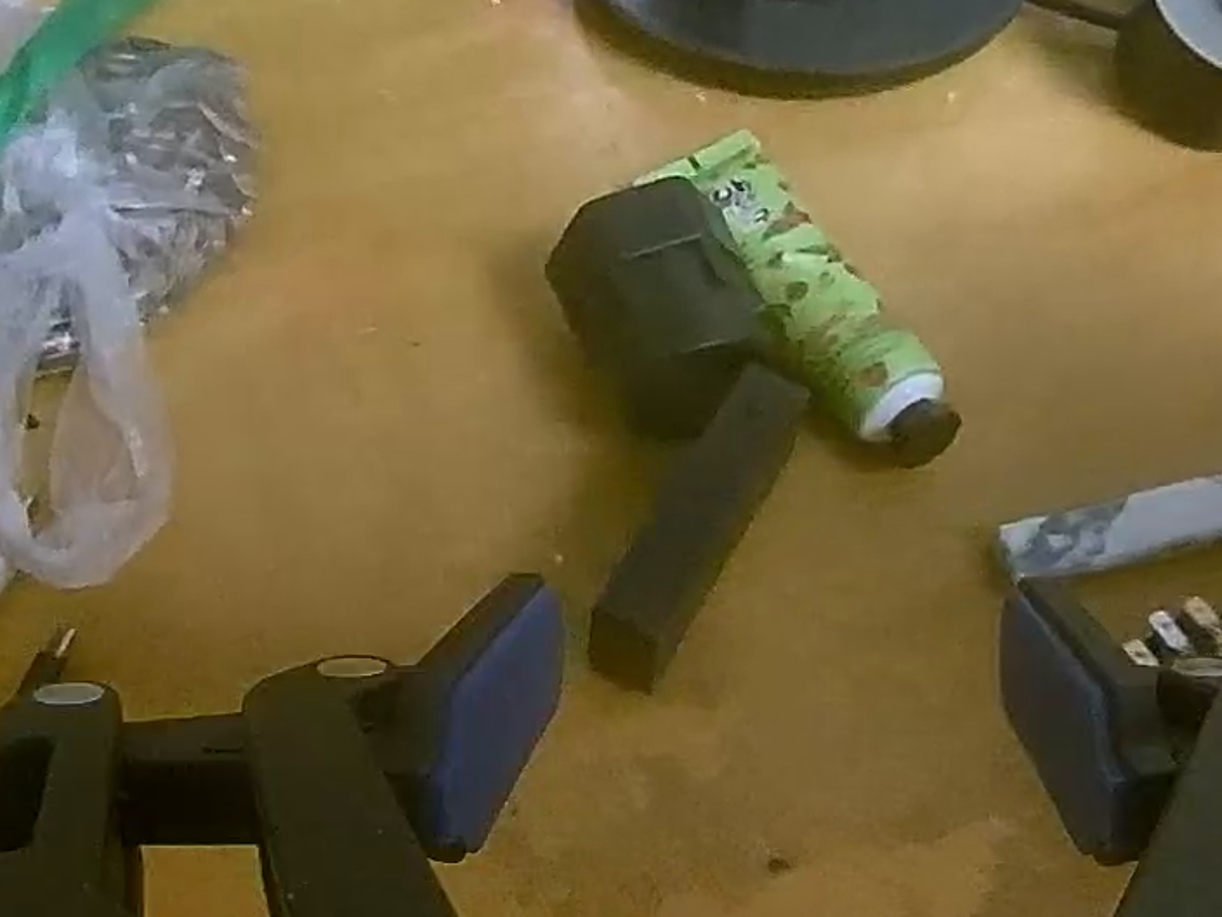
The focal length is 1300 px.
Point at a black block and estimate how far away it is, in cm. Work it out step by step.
Location: (702, 523)
Opposite edges: (605, 673), (780, 377)
Size in pixels = sqrt((780 - 605)**2 + (673 - 377)**2) = 344 px
Real size ~ 6.6 cm
Depth = focal length * real size / size in pixels = 1300 * 6.6 / 344 = 24.9 cm
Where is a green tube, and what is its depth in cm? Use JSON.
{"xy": [818, 297], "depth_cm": 27.7}
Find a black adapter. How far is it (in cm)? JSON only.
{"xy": [648, 282], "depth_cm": 25.8}
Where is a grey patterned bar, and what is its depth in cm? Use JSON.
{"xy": [1212, 507], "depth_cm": 26.2}
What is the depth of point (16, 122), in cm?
28.2
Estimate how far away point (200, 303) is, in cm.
28.7
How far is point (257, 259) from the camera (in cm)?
29.6
